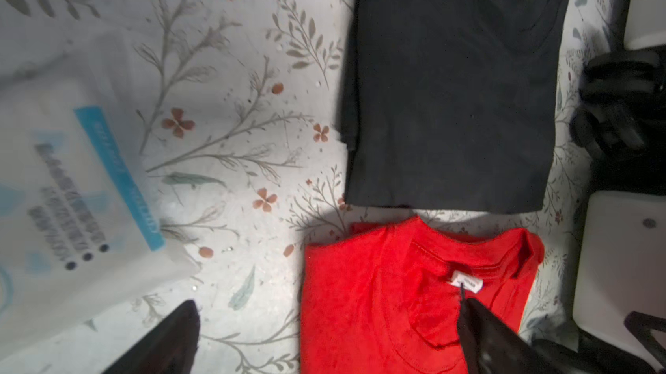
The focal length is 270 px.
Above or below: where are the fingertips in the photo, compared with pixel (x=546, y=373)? above
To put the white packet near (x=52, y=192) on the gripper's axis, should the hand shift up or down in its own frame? up
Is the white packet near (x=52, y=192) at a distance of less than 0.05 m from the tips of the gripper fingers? no
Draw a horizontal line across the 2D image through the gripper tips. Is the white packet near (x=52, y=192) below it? no
